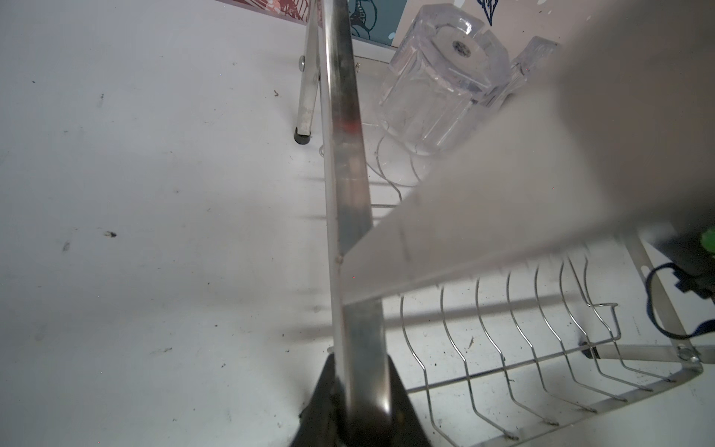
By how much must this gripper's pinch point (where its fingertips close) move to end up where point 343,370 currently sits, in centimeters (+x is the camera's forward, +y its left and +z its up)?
(-2.8, 0.3, 1.3)

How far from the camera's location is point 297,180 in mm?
241

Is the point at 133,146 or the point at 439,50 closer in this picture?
the point at 439,50

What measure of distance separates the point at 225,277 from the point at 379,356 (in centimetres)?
16.7

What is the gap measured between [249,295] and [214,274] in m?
0.030

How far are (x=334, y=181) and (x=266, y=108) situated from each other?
0.701 feet

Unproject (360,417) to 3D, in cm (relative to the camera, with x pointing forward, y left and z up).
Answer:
(6.3, -0.1, -4.7)

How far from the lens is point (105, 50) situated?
224 millimetres

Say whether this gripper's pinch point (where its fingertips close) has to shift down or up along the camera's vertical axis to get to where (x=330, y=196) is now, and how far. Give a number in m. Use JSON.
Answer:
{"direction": "up", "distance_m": 0.058}

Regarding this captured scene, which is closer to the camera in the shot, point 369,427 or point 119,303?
point 369,427

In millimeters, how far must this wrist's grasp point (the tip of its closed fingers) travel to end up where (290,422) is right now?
129

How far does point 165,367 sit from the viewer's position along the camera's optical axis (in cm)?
16.7

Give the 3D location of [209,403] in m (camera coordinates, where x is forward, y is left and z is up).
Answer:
(0.168, 0.098, -0.116)

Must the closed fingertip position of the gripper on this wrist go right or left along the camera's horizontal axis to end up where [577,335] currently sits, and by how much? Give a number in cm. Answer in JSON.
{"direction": "right", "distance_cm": 24.6}

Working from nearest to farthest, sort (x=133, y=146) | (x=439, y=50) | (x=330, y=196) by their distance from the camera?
(x=330, y=196) → (x=439, y=50) → (x=133, y=146)

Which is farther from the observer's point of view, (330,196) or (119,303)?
(119,303)

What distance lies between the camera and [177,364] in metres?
0.169

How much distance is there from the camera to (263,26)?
0.293 m

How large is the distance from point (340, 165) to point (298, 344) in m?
0.161

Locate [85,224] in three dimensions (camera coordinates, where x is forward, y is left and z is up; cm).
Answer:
(17.8, 19.2, -0.4)

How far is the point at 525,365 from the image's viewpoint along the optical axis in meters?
0.248

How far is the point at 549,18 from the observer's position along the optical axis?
38.2cm

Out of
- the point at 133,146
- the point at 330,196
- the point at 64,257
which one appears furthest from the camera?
the point at 133,146

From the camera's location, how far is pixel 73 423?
0.146 metres

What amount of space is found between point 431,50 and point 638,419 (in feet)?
1.375

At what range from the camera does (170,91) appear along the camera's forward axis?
0.231 metres

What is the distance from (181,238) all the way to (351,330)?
0.184m
